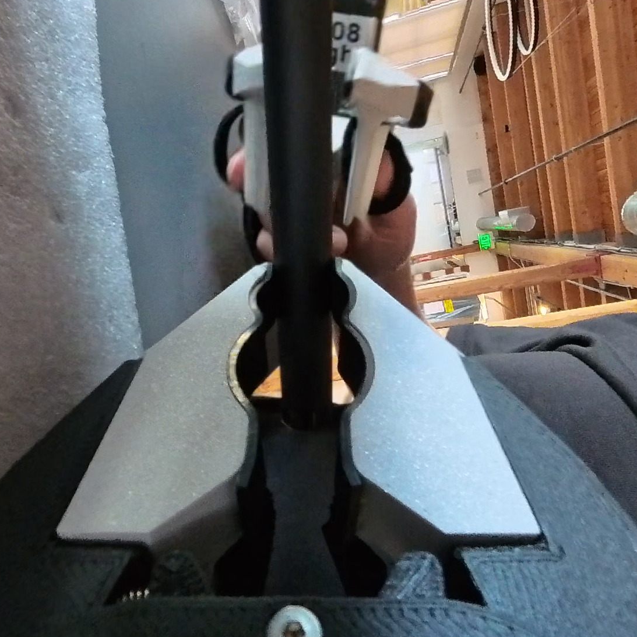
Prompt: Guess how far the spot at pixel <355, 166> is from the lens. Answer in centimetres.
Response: About 17.5 cm from the camera.

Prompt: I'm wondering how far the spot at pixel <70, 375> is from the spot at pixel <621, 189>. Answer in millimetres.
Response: My estimate is 5455 mm.

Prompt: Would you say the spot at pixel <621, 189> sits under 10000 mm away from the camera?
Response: yes

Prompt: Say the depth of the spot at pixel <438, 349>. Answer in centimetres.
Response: Roughly 9.7 cm.

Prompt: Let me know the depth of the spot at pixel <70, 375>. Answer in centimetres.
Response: The depth is 11.1 cm.

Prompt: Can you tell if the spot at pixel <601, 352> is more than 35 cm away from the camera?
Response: no

